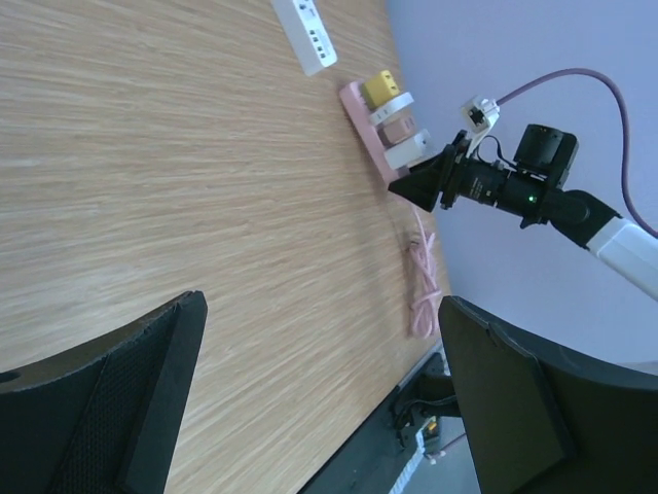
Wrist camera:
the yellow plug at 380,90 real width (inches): 2
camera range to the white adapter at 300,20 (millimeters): 507
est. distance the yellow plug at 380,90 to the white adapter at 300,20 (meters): 0.16
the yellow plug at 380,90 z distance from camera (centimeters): 61
